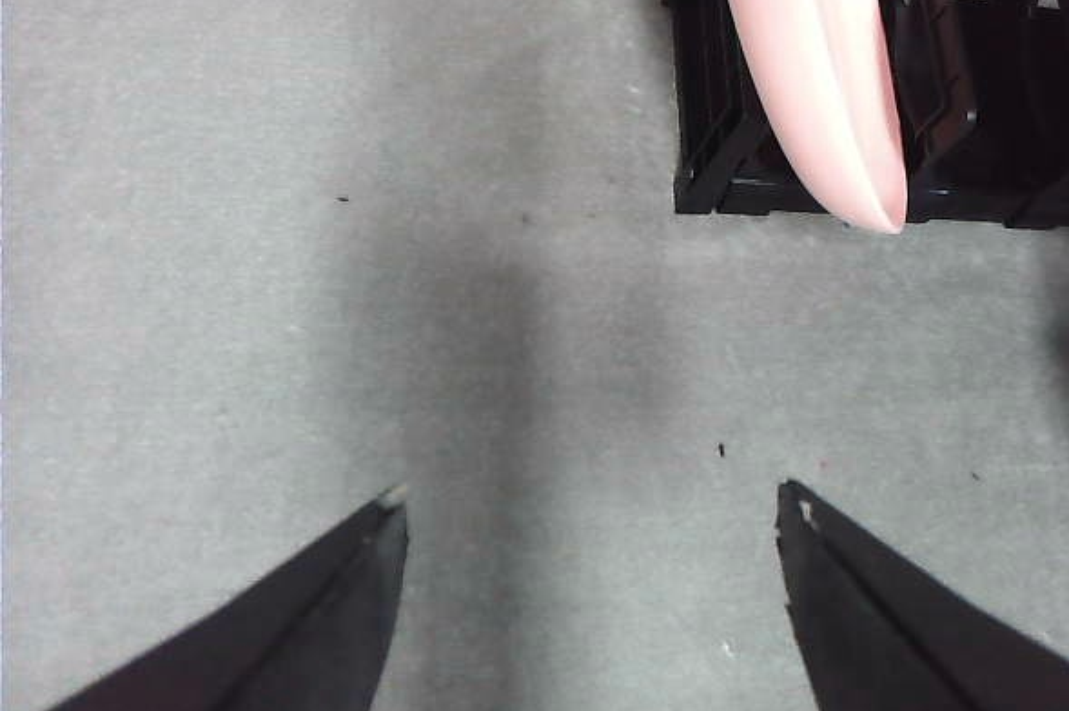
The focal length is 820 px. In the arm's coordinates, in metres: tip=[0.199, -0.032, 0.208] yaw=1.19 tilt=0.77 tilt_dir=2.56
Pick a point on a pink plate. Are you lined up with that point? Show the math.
Pink plate: at (808, 40)
Where the gripper would land, going straight down: (500, 593)
Error right in the picture ≈ 0.071 m
Error up in the picture ≈ 0.140 m
Picture right, in the arm's axes = (cos(yaw), sin(yaw)) = (cos(1.19), sin(1.19)) = (0.372, 0.928)
Picture up, in the arm's axes = (-sin(yaw), cos(yaw)) = (-0.928, 0.372)
Move = error right × picture right + error up × picture up = 0.071 × (0.372, 0.928) + 0.140 × (-0.928, 0.372) = (-0.104, 0.118) m
Goal = tip + move = (0.199, -0.032) + (-0.104, 0.118) = (0.095, 0.086) m
Distance to move = √((-0.104)² + 0.118²) = 0.157 m
Lined up (within 0.02 m)? 0.157 ≥ 0.02, so no
